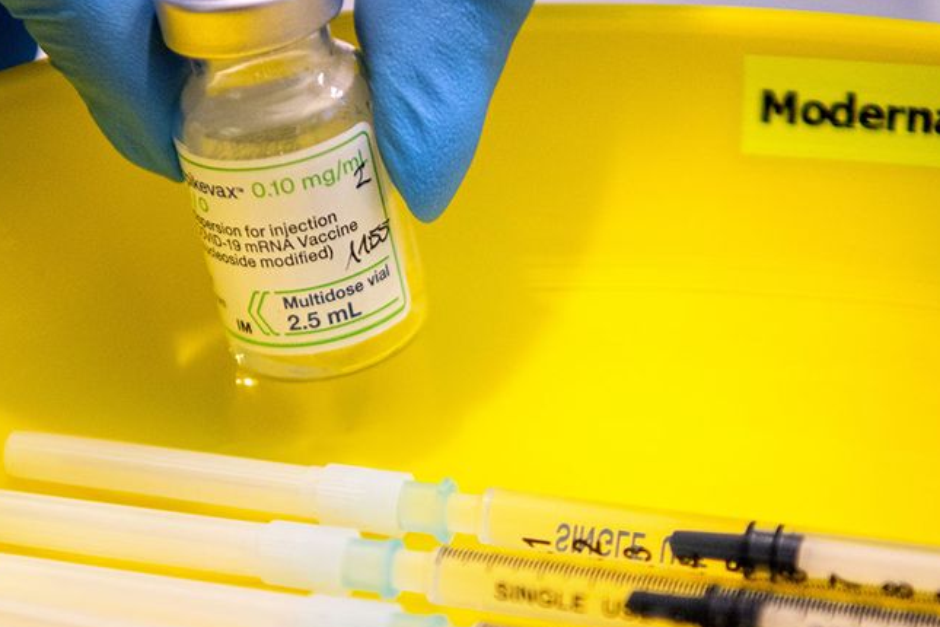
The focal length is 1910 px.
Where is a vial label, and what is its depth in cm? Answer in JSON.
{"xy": [299, 245], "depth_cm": 21.4}
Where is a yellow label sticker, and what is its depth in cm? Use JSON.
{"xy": [914, 114], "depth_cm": 23.5}
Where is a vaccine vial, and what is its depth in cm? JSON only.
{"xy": [287, 162], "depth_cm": 20.9}
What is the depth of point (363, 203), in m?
0.217
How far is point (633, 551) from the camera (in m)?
0.207
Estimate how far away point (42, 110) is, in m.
0.243
